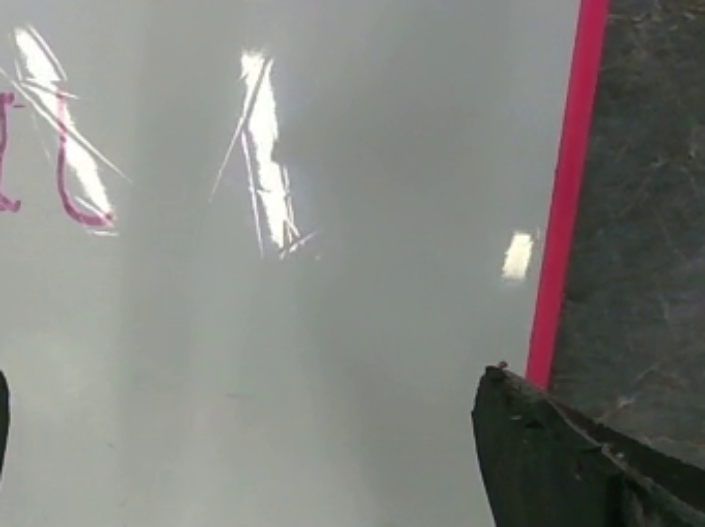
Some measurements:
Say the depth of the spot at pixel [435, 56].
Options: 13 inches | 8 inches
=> 8 inches
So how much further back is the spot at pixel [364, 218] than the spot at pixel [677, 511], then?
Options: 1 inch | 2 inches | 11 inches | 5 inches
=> 5 inches
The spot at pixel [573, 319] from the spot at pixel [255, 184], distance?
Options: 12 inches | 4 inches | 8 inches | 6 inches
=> 6 inches
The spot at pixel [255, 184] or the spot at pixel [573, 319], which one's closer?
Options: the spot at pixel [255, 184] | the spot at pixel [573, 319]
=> the spot at pixel [255, 184]
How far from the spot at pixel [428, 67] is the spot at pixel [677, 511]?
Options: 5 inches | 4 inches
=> 5 inches
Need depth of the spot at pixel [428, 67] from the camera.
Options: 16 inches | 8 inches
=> 8 inches
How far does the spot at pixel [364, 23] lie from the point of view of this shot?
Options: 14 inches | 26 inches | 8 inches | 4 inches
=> 8 inches
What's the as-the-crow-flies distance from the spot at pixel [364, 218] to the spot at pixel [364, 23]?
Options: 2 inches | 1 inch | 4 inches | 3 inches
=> 2 inches
